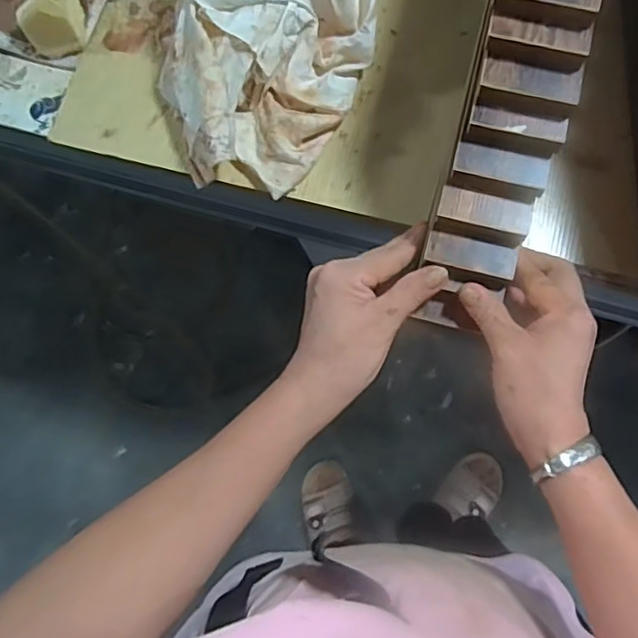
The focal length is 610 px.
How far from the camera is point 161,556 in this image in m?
0.361

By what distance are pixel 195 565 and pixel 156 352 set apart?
1148mm

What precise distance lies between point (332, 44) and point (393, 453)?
0.987 meters

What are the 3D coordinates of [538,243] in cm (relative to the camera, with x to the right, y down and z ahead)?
(18.8, -6.5, 49.2)

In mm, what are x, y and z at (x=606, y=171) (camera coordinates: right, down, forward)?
(256, -131, 496)

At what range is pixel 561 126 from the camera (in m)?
0.344

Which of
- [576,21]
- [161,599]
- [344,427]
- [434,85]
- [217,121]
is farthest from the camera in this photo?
[344,427]

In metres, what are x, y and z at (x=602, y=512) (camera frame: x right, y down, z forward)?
(0.162, 0.107, 0.341)

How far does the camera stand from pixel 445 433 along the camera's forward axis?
1331 millimetres

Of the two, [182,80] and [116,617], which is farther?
[182,80]

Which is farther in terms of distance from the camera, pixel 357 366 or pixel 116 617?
pixel 357 366

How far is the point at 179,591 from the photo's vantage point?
369 mm

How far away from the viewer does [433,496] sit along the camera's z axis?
131.6cm

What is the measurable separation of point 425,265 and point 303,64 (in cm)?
22.7

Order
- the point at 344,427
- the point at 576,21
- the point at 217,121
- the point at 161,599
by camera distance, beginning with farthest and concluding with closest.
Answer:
the point at 344,427 → the point at 217,121 → the point at 161,599 → the point at 576,21

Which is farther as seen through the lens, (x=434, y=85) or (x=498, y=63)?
(x=434, y=85)

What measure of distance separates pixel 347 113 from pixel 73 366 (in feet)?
3.692

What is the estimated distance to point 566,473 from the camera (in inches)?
13.81

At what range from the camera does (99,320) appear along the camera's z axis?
1.447 m

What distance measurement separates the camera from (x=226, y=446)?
1.257 ft

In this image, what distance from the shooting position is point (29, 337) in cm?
150.9

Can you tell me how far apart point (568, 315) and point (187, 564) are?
0.848ft

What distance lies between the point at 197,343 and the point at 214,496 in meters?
1.149
